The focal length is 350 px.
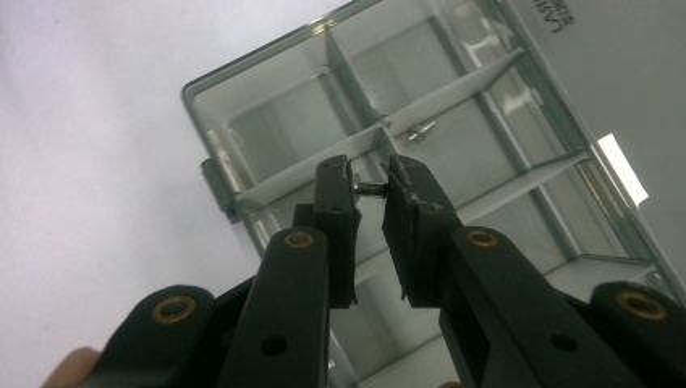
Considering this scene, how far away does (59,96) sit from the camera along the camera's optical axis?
0.182m

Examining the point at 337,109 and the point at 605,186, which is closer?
the point at 605,186

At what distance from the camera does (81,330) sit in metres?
0.171

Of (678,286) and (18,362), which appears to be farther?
(18,362)

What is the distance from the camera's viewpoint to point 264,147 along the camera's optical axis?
0.580ft

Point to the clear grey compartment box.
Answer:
(243,110)

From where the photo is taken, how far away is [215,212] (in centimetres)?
17.5

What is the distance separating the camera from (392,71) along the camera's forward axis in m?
0.180

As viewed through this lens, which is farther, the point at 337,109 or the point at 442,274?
the point at 337,109

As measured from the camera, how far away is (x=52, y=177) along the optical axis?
17.8 cm

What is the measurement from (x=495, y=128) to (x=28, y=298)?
24.8 cm

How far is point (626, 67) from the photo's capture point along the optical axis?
178 millimetres

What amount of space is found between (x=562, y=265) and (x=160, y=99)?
8.58 inches

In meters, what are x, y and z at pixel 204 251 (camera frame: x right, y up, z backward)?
(-0.068, -0.028, -0.173)

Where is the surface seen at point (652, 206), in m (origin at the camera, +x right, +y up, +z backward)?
(0.152, -0.006, -0.171)

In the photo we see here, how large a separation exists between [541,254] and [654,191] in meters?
0.064

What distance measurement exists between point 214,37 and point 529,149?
0.563 ft

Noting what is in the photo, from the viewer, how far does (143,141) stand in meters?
0.179
